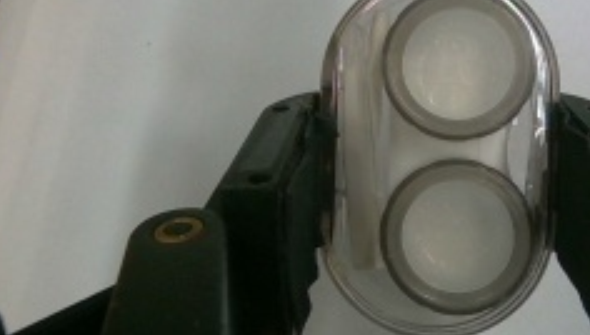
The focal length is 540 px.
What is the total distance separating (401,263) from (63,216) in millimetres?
154

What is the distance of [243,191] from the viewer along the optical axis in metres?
0.071

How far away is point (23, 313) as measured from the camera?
0.663 feet

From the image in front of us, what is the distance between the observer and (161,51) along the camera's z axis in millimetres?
202

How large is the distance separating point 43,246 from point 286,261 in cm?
15.4

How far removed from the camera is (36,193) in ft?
0.678

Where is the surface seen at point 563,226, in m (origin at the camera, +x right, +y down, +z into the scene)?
(0.043, 0.010, 0.083)

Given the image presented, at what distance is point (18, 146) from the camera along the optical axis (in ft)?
0.690

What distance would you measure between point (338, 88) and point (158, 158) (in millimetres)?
123

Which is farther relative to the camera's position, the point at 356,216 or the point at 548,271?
the point at 548,271

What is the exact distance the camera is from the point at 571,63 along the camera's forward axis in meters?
0.165

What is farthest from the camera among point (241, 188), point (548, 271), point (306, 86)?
point (306, 86)

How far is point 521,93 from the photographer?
3.09 inches

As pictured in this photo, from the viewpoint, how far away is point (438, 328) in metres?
0.085

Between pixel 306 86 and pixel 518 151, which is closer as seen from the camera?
pixel 518 151

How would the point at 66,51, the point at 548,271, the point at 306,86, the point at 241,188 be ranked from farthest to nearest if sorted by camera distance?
the point at 66,51 > the point at 306,86 > the point at 548,271 > the point at 241,188

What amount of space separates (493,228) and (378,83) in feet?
0.093

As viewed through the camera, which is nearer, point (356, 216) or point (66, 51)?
point (356, 216)

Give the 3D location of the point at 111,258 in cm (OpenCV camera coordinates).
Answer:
(-6.0, 3.0, 19.7)

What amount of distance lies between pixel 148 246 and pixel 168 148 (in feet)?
0.433

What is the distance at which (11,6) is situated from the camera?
218 millimetres

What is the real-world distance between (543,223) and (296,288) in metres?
0.040

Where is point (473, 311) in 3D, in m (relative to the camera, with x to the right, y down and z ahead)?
(0.027, 0.022, 0.081)
